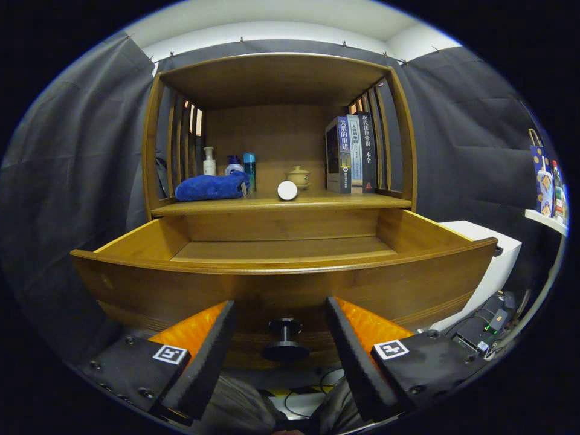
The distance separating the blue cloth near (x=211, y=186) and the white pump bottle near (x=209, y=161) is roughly 7.8 inches.
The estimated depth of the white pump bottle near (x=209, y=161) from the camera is 23.7 inches.
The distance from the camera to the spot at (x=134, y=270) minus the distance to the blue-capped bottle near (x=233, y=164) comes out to -19.5 inches.
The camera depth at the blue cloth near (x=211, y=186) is 18.4 inches.
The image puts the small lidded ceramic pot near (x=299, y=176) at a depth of 24.0 inches.
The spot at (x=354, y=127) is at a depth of 19.1 inches.
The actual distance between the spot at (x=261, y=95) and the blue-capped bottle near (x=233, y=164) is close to 11.5 inches.
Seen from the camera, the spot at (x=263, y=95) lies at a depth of 20.9 inches.
